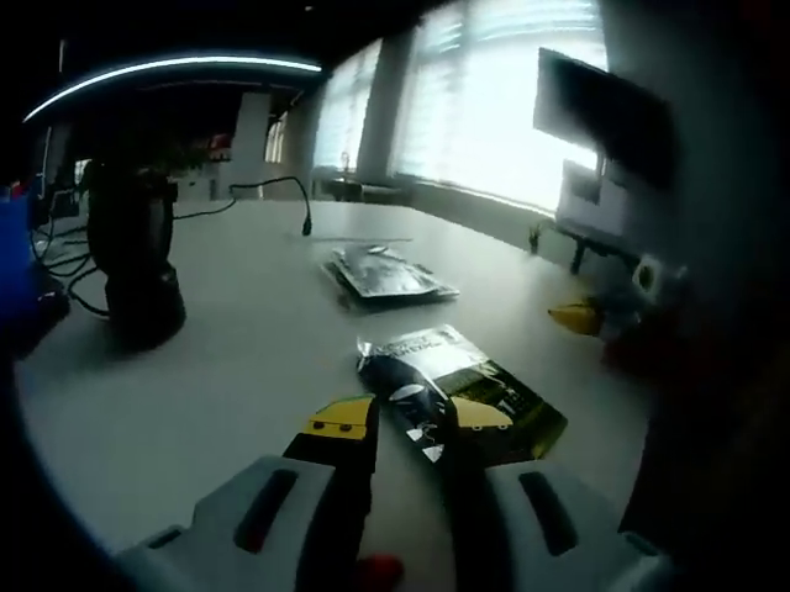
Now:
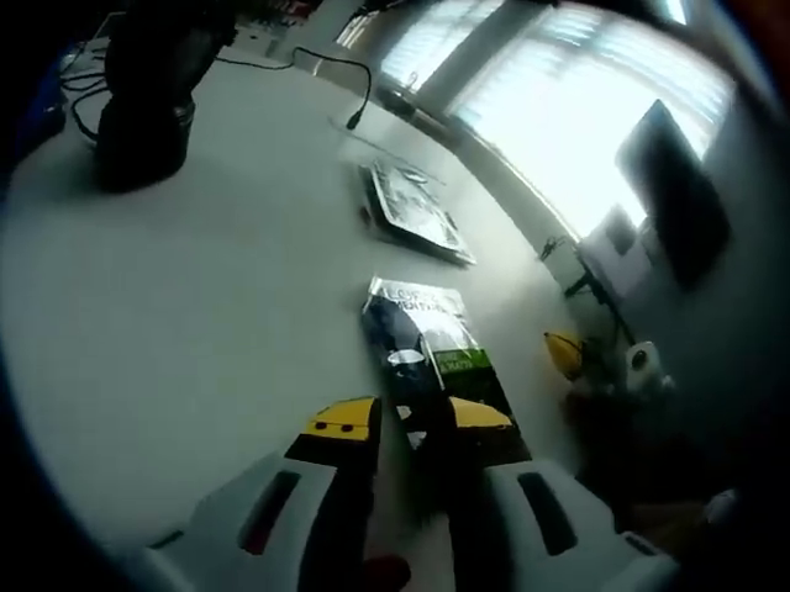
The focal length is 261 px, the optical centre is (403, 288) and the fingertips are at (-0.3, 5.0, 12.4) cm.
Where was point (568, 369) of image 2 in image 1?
[588, 327]
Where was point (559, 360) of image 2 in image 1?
[574, 325]
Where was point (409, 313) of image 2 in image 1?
[401, 359]
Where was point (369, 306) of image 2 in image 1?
[363, 365]
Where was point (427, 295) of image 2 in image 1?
[417, 338]
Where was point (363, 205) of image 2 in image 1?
[339, 293]
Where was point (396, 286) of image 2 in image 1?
[385, 343]
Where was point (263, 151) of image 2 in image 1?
[243, 284]
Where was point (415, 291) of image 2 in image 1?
[404, 340]
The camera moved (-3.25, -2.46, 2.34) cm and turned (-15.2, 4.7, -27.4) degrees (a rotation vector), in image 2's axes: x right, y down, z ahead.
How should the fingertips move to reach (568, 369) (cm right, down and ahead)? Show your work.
Match in image 1: (588, 327)
Lens distortion: too large to triangulate
Depth ≈ 24.4 cm
Right of the camera ≈ 18.8 cm
Down from the camera ≈ 9.2 cm
From the fingertips = (right, down, depth) - fingertips = (18.8, 9.2, 24.4) - (-0.3, 5.0, 12.4) = (19.1, 4.2, 12.0) cm
If I closed now, would that point be between the fingertips? no
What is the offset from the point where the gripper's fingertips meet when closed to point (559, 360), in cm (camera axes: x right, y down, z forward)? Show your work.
Match in image 1: (574, 325)
Lens distortion: too large to triangulate
Depth ≈ 24.8 cm
Right of the camera ≈ 17.7 cm
Down from the camera ≈ 8.2 cm
From the fingertips = (right, down, depth) - fingertips = (17.7, 8.2, 24.8) - (-0.3, 5.0, 12.4) = (18.0, 3.2, 12.4) cm
If I closed now, would that point be between the fingertips? no
